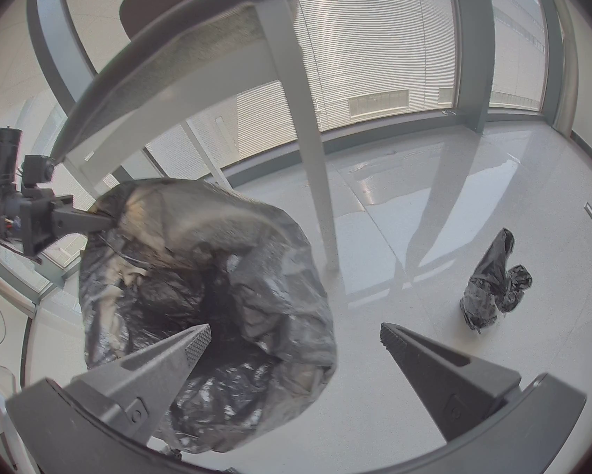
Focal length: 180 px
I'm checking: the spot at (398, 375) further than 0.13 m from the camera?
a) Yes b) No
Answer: a
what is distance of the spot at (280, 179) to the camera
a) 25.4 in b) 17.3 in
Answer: a
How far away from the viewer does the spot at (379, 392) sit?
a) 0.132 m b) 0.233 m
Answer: b
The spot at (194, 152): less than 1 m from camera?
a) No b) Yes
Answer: b
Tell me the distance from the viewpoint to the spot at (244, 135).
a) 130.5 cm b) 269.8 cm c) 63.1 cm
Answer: c
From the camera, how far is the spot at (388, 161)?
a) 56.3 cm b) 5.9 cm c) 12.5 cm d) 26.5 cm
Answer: a
